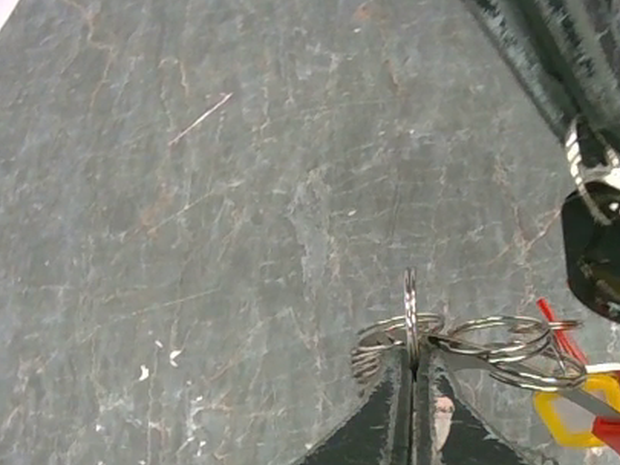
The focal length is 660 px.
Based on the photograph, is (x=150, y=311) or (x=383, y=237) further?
(x=150, y=311)

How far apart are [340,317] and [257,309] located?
2.48 inches

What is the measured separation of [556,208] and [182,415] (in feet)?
0.923

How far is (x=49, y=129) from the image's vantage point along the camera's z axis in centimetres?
67.3

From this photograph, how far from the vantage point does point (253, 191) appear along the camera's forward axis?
0.530m

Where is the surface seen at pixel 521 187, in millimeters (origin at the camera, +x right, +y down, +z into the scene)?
(144, -31, 437)

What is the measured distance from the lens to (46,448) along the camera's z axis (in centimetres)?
47.9

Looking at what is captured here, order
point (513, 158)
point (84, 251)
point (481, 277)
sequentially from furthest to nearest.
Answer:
1. point (84, 251)
2. point (513, 158)
3. point (481, 277)

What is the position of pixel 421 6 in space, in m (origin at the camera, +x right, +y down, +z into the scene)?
(0.097, -0.192, 0.569)

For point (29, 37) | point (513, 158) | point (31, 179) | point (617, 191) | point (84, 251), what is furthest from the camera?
point (29, 37)

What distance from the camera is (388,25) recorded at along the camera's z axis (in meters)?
0.573

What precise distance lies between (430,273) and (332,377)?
9.3 cm

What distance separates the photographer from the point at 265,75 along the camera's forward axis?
597 mm

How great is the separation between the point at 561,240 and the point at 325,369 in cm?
17.2

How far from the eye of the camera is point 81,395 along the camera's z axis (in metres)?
0.491

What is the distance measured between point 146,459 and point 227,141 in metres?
0.260

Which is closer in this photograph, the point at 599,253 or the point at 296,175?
the point at 599,253

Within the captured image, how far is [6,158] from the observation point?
0.673 metres

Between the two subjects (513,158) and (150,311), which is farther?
(150,311)

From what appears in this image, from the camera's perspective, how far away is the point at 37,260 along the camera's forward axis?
583 millimetres

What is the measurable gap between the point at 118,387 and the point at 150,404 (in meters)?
0.032

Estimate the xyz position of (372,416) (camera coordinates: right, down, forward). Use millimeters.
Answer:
(10, 29, 101)

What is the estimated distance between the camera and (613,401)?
0.492ft
